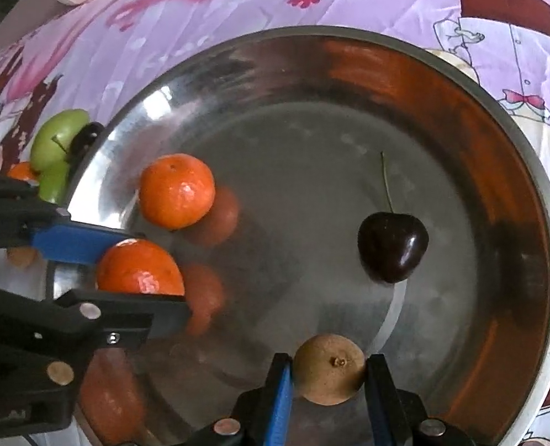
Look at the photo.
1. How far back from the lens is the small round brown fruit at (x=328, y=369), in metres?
I'd say 0.10 m.
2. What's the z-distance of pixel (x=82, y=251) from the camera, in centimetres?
Depth: 13 cm.
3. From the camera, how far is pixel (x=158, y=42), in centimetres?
About 23 cm.
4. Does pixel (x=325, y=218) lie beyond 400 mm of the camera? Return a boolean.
False
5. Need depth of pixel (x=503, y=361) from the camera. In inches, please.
The depth is 4 in.
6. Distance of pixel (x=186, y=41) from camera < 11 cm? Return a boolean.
False
